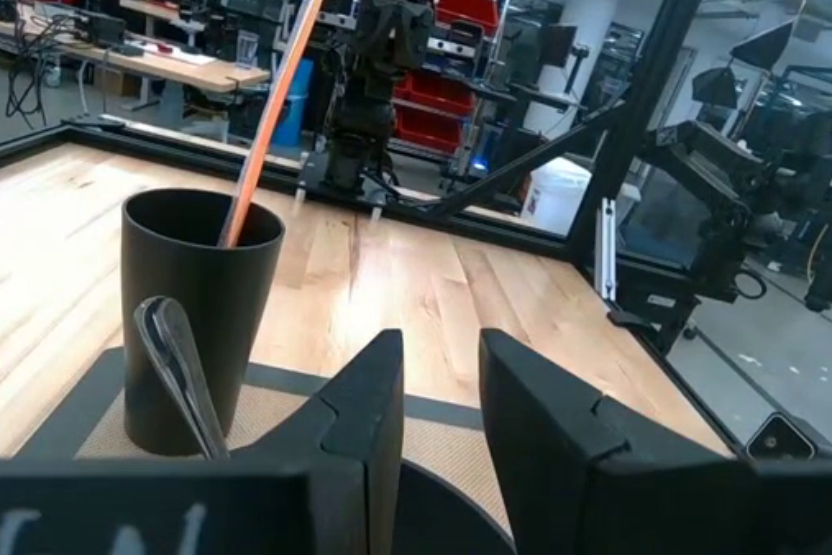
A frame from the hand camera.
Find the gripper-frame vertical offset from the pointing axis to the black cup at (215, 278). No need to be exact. down by 3 cm
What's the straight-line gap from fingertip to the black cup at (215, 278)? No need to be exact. 16 cm
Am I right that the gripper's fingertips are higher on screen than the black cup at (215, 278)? no
